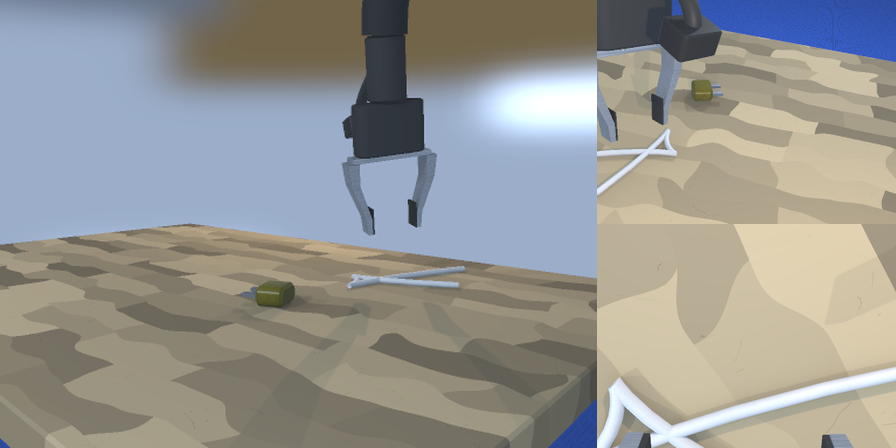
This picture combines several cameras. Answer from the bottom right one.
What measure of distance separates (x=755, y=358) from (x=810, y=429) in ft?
0.149

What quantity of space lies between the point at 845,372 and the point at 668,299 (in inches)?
3.52

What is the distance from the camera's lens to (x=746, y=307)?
174 millimetres

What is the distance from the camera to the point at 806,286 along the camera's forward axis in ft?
0.576

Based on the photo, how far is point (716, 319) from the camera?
0.173m

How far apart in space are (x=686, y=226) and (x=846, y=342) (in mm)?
90

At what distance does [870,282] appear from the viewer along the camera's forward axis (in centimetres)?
17.9

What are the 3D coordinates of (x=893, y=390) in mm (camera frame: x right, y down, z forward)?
(72, 27, 193)

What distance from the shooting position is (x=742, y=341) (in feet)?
0.579

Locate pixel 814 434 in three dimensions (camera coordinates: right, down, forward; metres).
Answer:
(0.033, 0.048, 0.192)

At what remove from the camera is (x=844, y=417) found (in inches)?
7.57

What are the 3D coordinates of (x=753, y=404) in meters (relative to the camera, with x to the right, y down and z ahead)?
(0.003, 0.031, 0.178)

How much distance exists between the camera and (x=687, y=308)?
17.0 centimetres

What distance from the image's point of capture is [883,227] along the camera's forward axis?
17.5cm

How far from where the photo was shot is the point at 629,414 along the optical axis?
176mm
